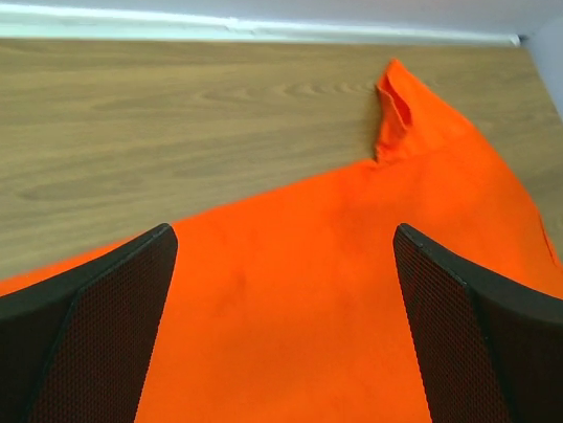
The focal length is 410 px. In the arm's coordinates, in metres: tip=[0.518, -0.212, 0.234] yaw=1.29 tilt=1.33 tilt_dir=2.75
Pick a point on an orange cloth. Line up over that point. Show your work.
Orange cloth: at (284, 333)
Where the gripper would land: (180, 305)
Error right in the picture ~ 0.088 m
Error up in the picture ~ -0.017 m
Picture right, in the arm's axes = (cos(yaw), sin(yaw)) = (cos(1.29), sin(1.29)) = (0.277, 0.961)
Picture up, in the arm's axes = (-sin(yaw), cos(yaw)) = (-0.961, 0.277)
Move = error right * picture right + error up * picture up = 0.088 * (0.277, 0.961) + (-0.017) * (-0.961, 0.277) = (0.041, 0.080) m
Target = tip + move = (0.518, -0.212) + (0.041, 0.080) = (0.559, -0.132) m
Distance to move = sqrt(0.041**2 + 0.080**2) = 0.090 m
Lined up before the move (within 0.02 m)? 0.090 >= 0.02, so no
